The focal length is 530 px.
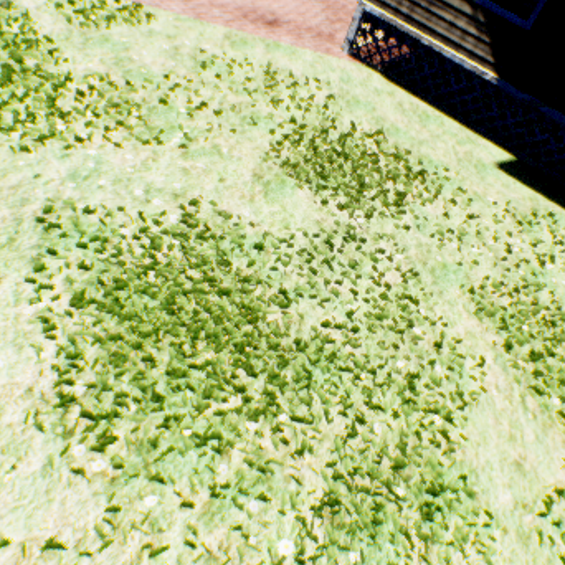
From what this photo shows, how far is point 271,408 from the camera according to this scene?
4.17 m

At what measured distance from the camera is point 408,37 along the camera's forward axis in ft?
31.1

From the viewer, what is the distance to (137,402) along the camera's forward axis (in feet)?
12.9

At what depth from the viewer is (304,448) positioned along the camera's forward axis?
4.02m

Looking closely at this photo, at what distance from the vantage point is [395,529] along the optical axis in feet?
12.5

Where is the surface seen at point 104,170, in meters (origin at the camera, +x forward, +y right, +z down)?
(5.59, -1.79, -1.17)

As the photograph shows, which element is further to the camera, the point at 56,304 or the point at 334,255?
the point at 334,255

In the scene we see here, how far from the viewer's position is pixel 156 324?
445 centimetres

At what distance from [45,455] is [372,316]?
119 inches

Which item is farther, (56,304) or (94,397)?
(56,304)

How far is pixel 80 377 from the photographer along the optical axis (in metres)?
3.96

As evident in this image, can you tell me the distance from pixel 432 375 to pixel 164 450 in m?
2.46

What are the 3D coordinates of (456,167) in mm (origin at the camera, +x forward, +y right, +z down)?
(8251, 2859, -1888)

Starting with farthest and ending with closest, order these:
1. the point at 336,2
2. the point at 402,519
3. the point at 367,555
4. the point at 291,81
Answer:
the point at 336,2 > the point at 291,81 > the point at 402,519 > the point at 367,555

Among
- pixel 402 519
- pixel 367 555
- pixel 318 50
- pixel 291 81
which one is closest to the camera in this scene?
pixel 367 555

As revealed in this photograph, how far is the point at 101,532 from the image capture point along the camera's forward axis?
130 inches

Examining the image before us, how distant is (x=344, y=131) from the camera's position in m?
7.92

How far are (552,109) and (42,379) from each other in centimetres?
864

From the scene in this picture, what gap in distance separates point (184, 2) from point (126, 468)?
8.64 m

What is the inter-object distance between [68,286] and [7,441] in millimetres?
1327

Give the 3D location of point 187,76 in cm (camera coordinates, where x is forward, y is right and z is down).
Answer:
(756, -133, -297)

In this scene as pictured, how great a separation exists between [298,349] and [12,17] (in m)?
6.00

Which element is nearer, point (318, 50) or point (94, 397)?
point (94, 397)
